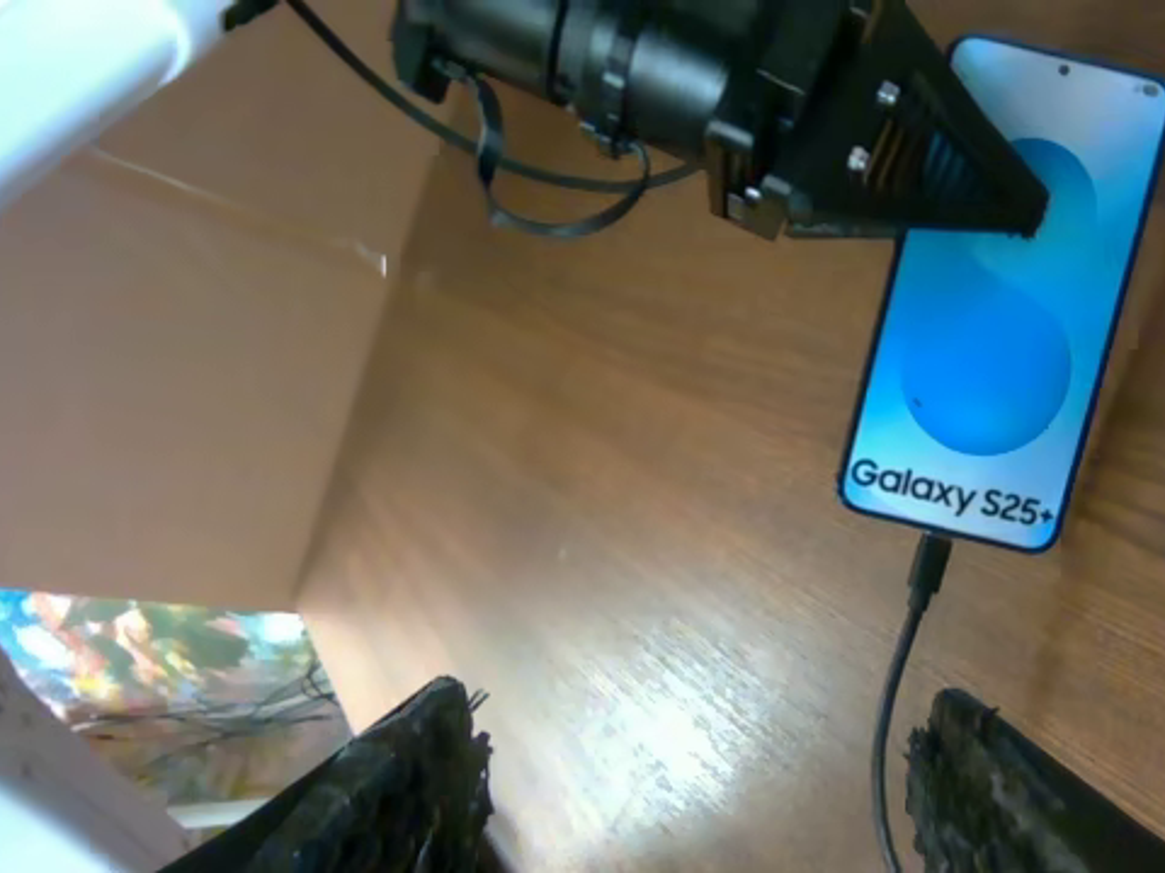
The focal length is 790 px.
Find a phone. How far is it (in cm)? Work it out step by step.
Position in the image: (998, 316)
Opposite edges: (941, 531), (1067, 57)
Span in pixels = √((1067 − 941)² + (531 − 57)²) = 490 px
Real span ≈ 15.3 cm
Depth = focal length × real span ÷ span in pixels = 790 × 15.3 ÷ 490 = 24.7 cm
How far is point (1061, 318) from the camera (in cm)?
25.2
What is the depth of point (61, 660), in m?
2.017
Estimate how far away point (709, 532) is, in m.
0.392
